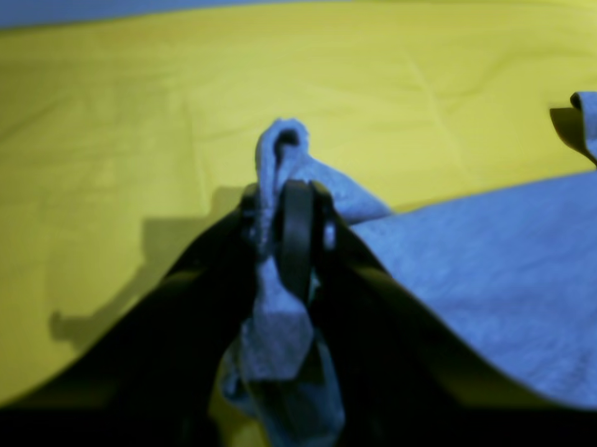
3D dist the spot at pixel x=114, y=311 to the spot at pixel x=363, y=139:
226 millimetres.
which nearer the spot at pixel x=363, y=139 or the spot at pixel x=160, y=189:
The spot at pixel x=160, y=189.
Euclidean the spot at pixel x=380, y=174–the spot at pixel x=173, y=90:
185 millimetres.
the spot at pixel x=114, y=311 camera depth:
213 millimetres.
